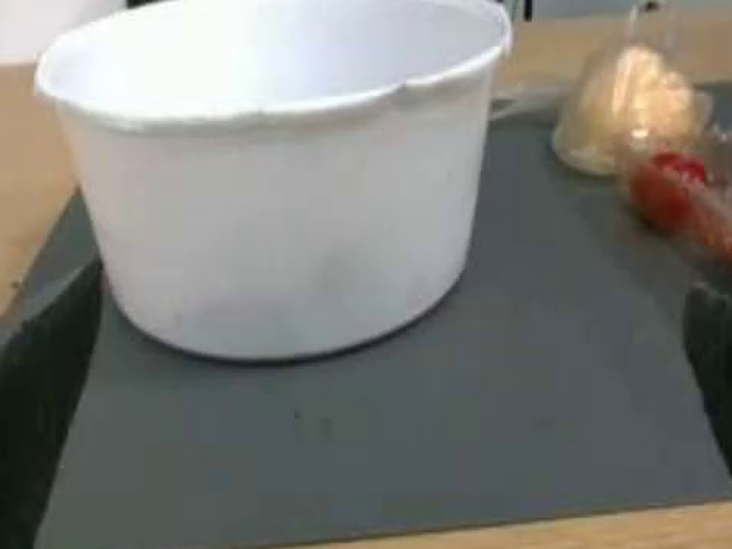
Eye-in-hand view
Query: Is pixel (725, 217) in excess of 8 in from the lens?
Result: yes
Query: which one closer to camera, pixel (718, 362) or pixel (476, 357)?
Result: Pixel (718, 362) is closest.
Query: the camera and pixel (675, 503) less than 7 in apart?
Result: no
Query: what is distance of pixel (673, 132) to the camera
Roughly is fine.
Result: The camera is 18 in from pixel (673, 132).
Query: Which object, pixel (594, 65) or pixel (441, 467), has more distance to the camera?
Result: Farther: pixel (594, 65)
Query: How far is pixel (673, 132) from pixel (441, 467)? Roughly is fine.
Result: 10 in or so.
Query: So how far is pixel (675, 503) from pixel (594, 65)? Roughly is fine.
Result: Best guess: 11 in.
